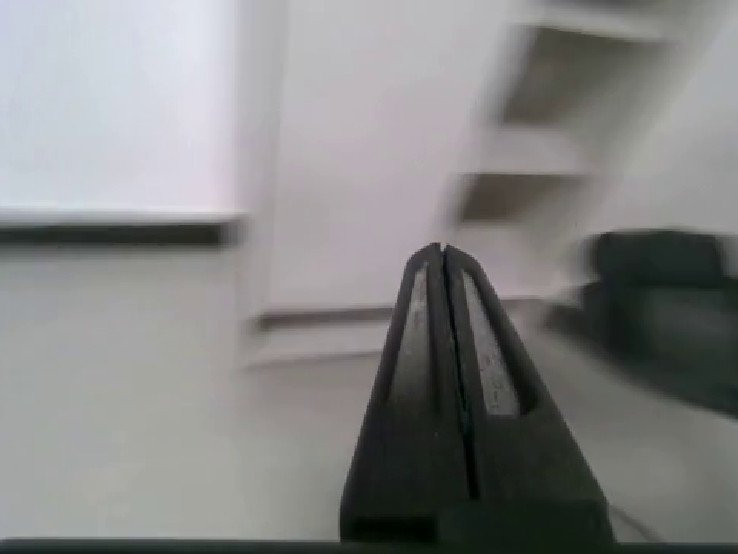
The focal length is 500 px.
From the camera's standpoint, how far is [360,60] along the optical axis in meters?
0.41

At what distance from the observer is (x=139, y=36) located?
578 mm

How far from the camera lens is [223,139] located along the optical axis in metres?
0.69

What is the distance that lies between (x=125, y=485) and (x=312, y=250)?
355mm

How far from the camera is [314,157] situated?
1.551 ft

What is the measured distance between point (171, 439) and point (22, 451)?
162mm

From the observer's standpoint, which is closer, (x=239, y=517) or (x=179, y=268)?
(x=239, y=517)

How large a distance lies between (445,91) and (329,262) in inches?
9.25

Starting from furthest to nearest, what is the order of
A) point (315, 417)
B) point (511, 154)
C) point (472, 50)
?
point (315, 417) → point (511, 154) → point (472, 50)

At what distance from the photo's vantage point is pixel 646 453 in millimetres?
749

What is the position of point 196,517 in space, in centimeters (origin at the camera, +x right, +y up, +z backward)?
(-20.1, -28.1, -59.0)

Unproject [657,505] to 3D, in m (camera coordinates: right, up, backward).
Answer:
(0.427, -0.338, -0.704)

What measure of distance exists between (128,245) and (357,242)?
1.290 ft

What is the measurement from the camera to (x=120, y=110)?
63.3 cm

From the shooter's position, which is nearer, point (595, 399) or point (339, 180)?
point (339, 180)

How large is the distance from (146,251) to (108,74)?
27.2cm

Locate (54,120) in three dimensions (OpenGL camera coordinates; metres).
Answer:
(-0.377, 0.188, -0.624)

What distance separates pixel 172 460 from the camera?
2.046 feet

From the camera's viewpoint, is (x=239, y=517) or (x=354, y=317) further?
(x=354, y=317)

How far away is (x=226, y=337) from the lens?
0.73 m

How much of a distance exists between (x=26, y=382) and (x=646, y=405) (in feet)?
2.98

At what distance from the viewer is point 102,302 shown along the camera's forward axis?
0.73 meters

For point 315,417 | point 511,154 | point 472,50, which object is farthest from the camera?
point 315,417
